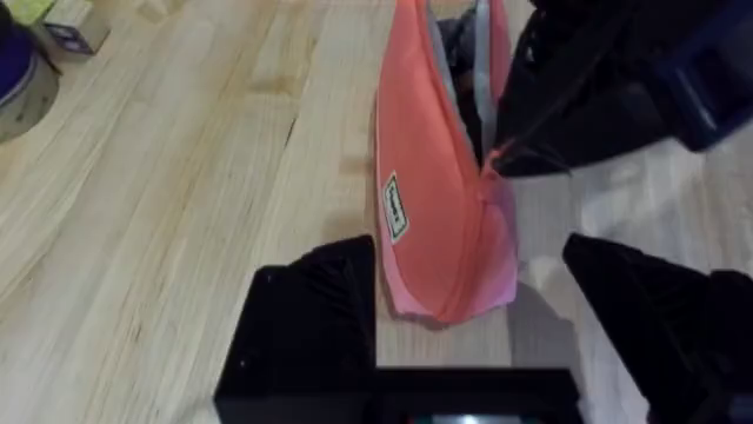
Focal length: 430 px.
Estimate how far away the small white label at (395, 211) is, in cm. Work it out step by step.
Real size ≈ 3.0 cm
Opposite edges: (388, 182), (401, 236)
Apparent size = √((401 − 388)² + (236 − 182)²) = 56 px
Distance from the camera = focal length × real size ÷ apparent size = 430 × 3.0 ÷ 56 = 23.0 cm
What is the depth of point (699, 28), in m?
0.100
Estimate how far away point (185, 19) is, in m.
0.389
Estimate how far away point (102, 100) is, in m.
0.348
